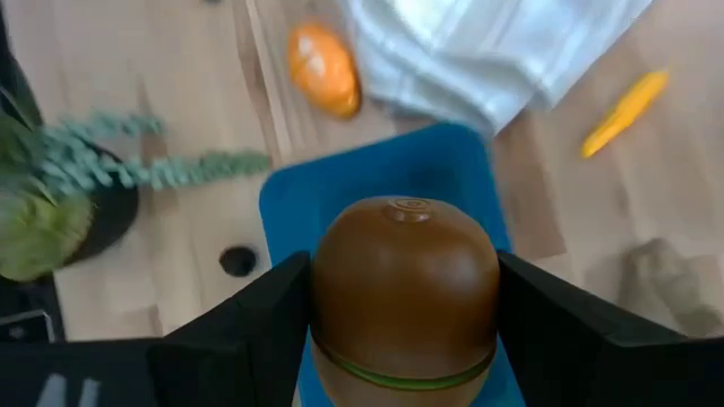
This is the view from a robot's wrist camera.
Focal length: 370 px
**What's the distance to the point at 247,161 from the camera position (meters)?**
It's 0.271 meters away.

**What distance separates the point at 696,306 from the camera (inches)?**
Approximately 8.7 inches.

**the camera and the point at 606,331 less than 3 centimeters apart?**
no

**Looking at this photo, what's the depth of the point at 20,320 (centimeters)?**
The depth is 29.4 centimeters.

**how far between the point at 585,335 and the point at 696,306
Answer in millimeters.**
Estimated: 229 millimeters.

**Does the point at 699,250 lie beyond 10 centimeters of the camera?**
yes

